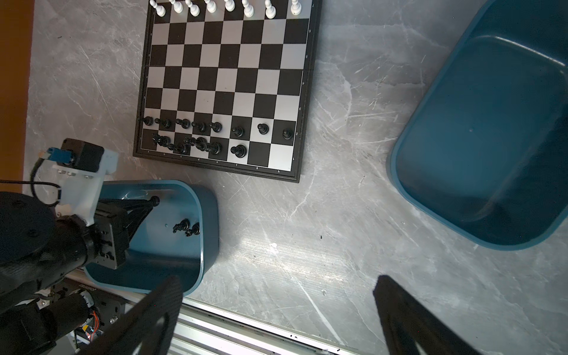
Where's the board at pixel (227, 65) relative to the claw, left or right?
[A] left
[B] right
[A]
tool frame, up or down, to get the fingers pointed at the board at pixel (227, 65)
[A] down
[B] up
[B]
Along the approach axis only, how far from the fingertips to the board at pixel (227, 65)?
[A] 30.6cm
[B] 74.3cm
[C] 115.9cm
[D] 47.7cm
[A]
